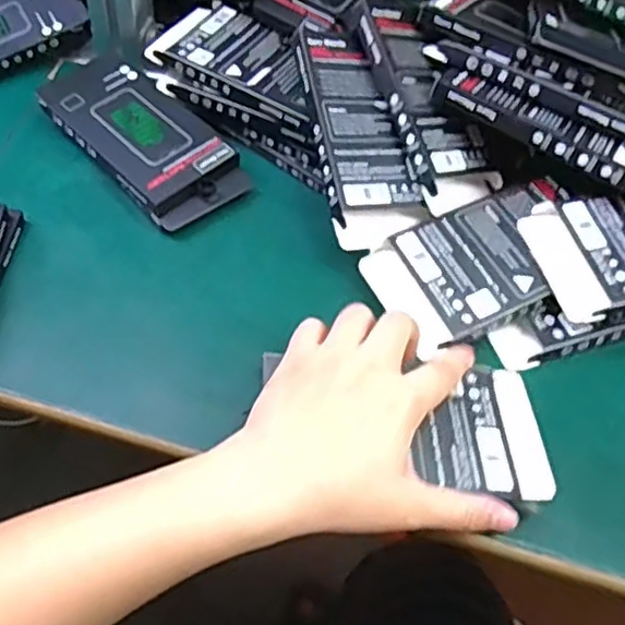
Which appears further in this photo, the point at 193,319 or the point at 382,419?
the point at 193,319

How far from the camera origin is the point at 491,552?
15.40 inches

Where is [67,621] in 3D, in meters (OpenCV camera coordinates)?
(-0.109, 0.136, 0.312)

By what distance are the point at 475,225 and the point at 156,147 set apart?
0.222 metres

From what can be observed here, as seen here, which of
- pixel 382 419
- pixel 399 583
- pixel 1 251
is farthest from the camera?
pixel 399 583

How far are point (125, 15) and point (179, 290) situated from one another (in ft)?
0.752

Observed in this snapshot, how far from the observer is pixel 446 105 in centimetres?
47.2

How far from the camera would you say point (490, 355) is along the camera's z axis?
1.481ft

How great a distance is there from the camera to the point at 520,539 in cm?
39.4

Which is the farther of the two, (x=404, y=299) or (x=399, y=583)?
(x=399, y=583)

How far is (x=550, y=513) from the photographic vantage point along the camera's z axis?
0.398 meters

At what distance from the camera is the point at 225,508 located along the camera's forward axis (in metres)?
0.331

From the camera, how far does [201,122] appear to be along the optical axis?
0.512 metres

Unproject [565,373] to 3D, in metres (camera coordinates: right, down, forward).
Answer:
(0.148, 0.034, 0.450)

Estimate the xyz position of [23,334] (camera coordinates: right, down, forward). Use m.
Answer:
(-0.180, 0.014, 0.419)

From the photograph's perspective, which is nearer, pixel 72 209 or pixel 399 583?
pixel 72 209

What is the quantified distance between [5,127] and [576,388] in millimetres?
436

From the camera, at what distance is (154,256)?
46.0 cm

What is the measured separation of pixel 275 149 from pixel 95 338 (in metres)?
0.190

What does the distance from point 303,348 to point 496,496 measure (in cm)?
12.4

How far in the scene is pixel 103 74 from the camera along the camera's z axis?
1.677 ft

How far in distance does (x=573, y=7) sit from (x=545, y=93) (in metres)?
0.094

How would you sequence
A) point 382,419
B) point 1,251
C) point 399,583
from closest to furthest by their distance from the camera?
point 382,419 < point 1,251 < point 399,583
